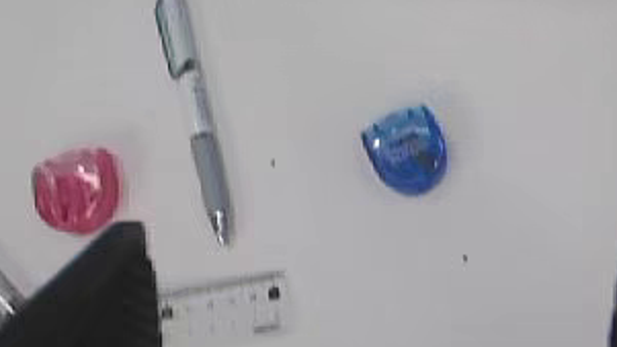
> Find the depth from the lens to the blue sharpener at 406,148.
18.6 in, roughly.
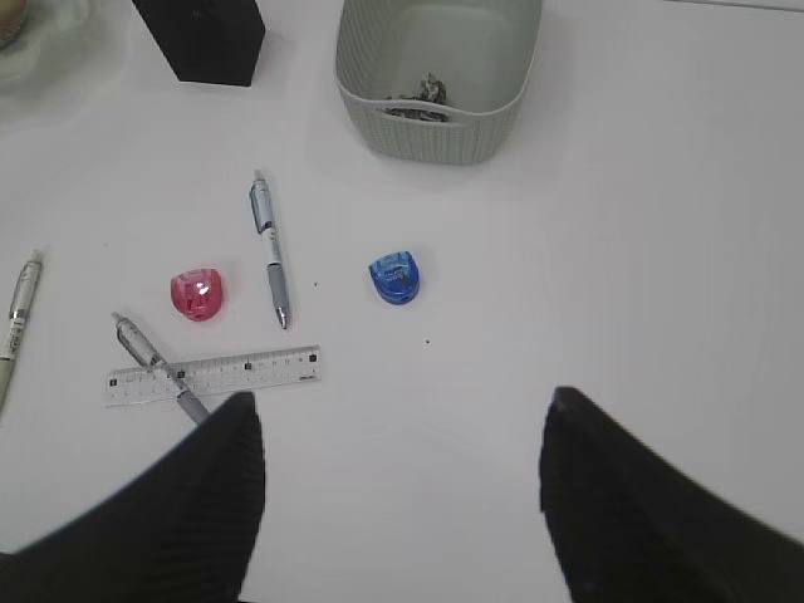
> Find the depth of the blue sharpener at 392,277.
19.1 in, roughly.
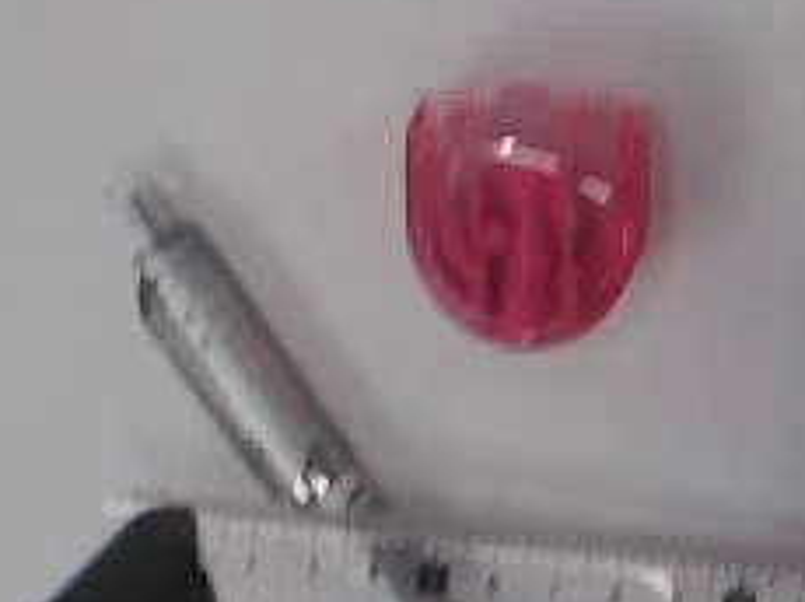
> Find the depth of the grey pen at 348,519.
11.2 in, roughly.
